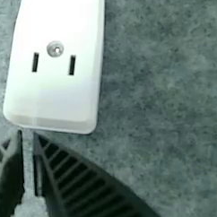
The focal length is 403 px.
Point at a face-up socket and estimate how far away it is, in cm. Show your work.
Position in the image: (54, 69)
Edge pixels: (13, 42), (102, 52)
Apparent size = √((102 - 13)² + (52 - 42)²) = 90 px
Physical size ≈ 3.0 cm
Depth = focal length × physical size / apparent size = 403 × 3.0 / 90 = 13.4 cm
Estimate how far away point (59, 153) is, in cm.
11.0
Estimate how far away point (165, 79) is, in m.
0.15
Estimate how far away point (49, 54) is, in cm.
13.0
